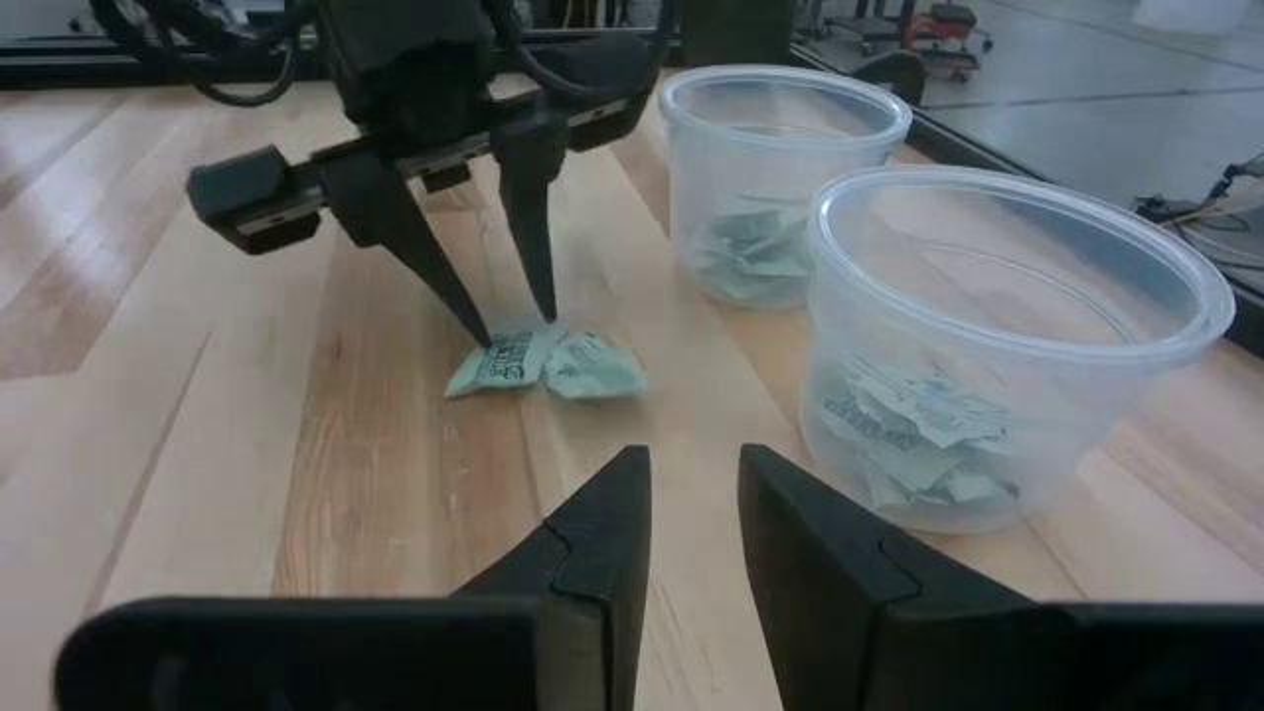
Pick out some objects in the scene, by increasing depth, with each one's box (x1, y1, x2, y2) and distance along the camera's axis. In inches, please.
clear plastic container: [802, 166, 1234, 533]; 5.8 in
light green paper packet: [857, 367, 1009, 450]; 6.8 in
light green paper packet: [942, 464, 1011, 504]; 7.4 in
clear plastic container: [660, 65, 910, 308]; 9.6 in
light green paper packet: [543, 332, 648, 399]; 10.4 in
light green paper packet: [709, 209, 782, 253]; 11.1 in

